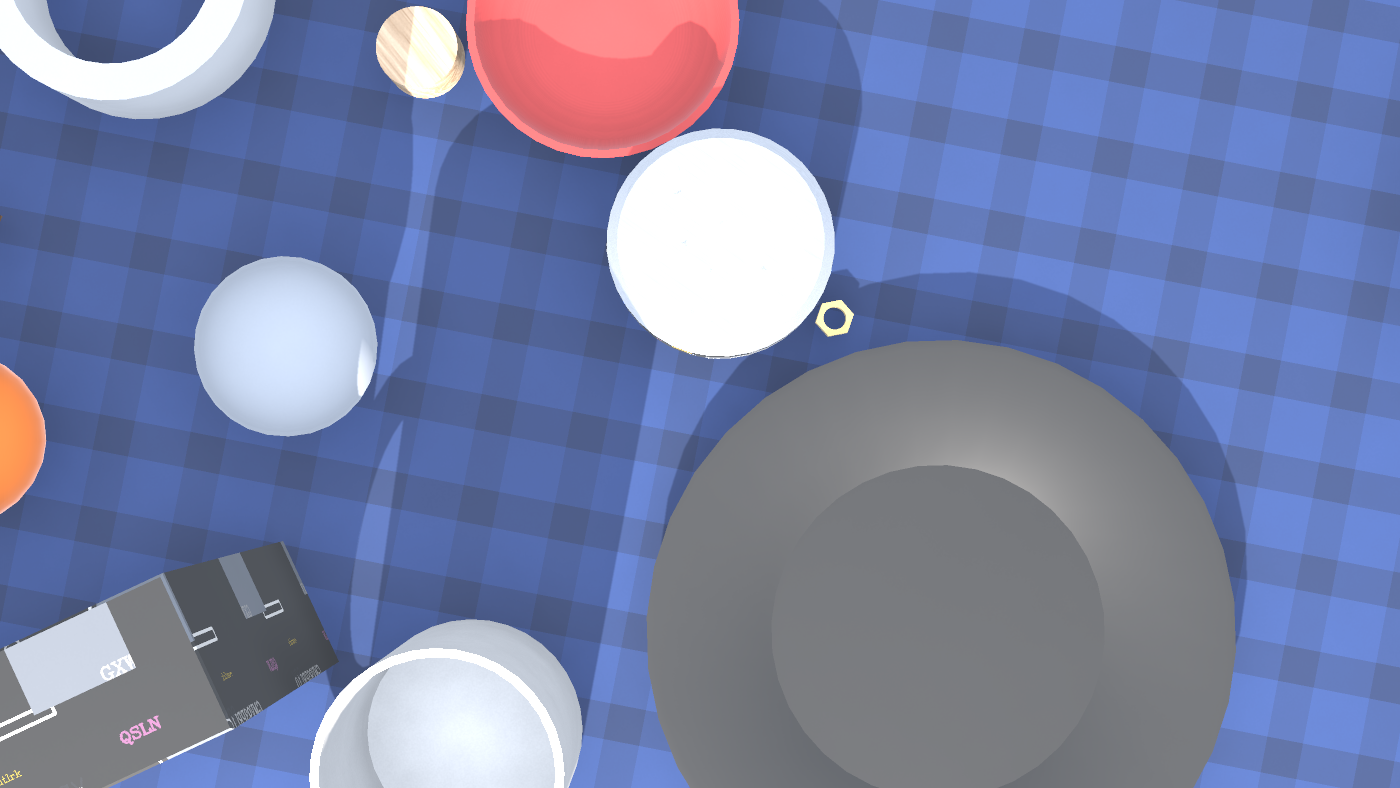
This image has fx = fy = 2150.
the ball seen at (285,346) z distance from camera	0.765 metres.
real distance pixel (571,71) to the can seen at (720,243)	0.095 metres.
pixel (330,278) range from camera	0.785 metres.
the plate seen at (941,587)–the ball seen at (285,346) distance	0.264 metres.
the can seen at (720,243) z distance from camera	0.796 metres.
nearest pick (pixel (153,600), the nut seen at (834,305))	Pixel (153,600).
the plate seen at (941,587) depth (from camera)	0.825 metres.
